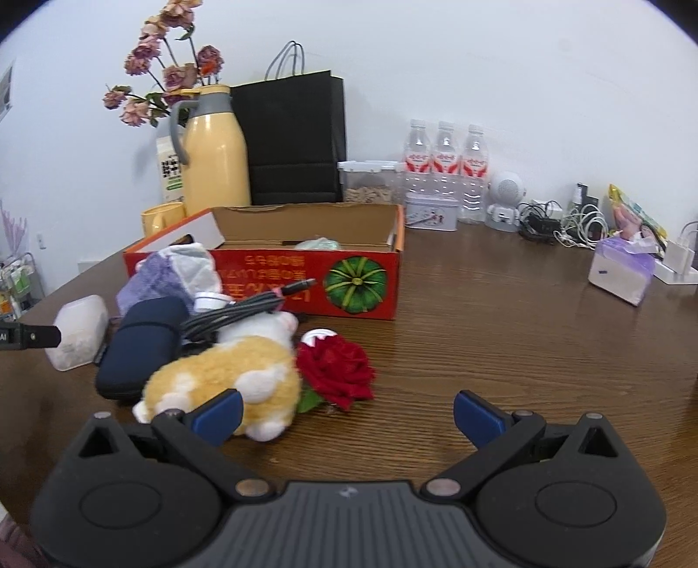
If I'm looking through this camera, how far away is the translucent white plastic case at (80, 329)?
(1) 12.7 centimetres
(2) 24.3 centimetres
2
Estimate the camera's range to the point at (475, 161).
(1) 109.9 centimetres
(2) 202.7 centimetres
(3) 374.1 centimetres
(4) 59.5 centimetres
4
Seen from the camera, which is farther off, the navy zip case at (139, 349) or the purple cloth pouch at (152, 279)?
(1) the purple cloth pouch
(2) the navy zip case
1
